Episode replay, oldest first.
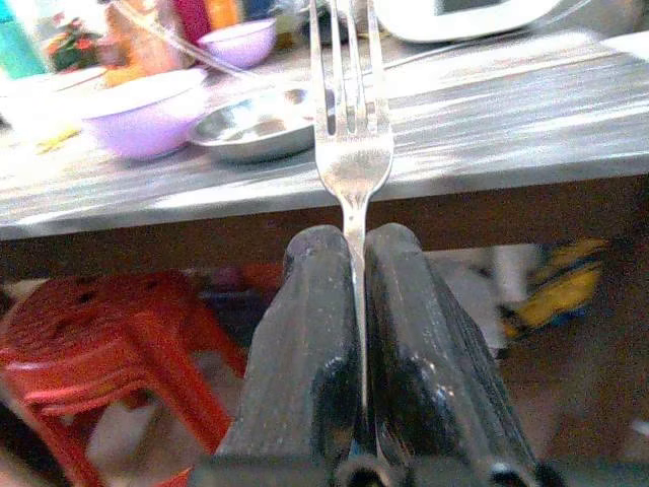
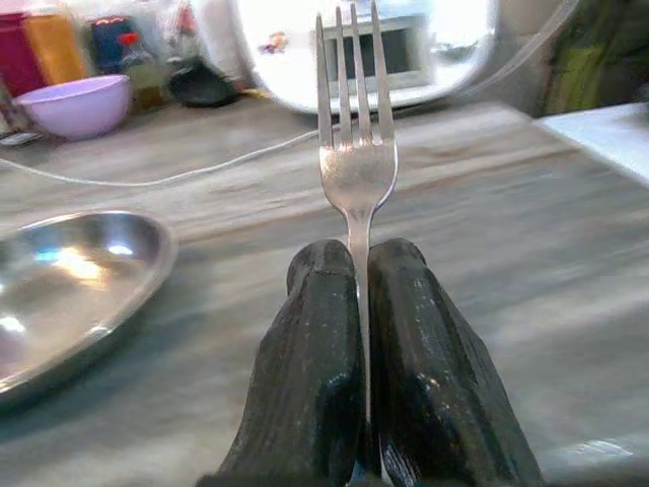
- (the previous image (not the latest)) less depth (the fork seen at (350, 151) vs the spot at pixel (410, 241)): the spot at pixel (410, 241)
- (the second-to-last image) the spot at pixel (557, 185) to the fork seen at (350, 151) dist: 20.1cm
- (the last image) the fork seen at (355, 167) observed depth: 12.4cm
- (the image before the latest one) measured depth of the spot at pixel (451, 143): 31.1cm
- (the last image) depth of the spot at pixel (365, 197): 11.9cm
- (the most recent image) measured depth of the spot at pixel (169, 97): 66.9cm
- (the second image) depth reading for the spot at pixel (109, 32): 61.5cm
